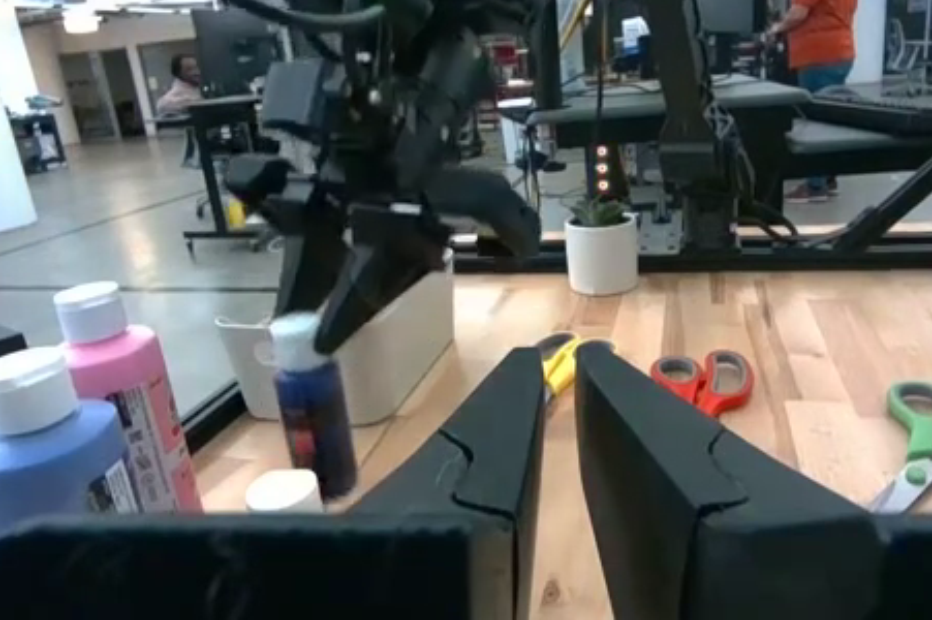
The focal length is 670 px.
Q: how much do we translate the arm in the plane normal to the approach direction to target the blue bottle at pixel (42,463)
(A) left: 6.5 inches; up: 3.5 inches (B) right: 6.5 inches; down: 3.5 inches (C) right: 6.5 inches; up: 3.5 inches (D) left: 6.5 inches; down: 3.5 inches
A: D
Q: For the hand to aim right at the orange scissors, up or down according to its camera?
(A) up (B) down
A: B
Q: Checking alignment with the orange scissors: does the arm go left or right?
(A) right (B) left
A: A
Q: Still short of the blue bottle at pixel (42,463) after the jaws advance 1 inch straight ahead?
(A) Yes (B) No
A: A
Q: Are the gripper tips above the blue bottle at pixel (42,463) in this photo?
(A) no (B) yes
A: B
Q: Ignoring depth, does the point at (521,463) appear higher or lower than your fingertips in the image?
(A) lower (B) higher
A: A
